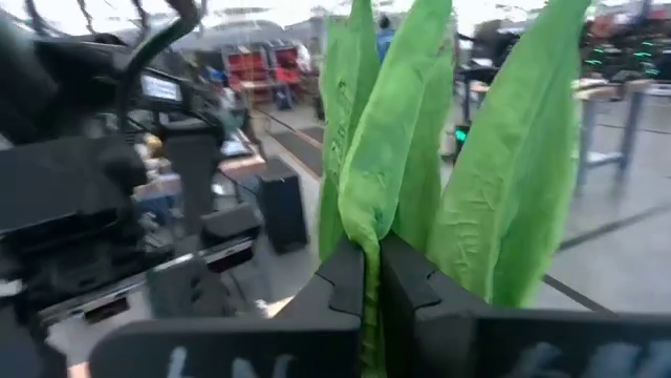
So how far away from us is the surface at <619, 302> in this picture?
1.63 meters.
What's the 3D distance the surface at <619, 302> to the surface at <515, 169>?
2.08 meters.
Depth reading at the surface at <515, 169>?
0.12 meters.
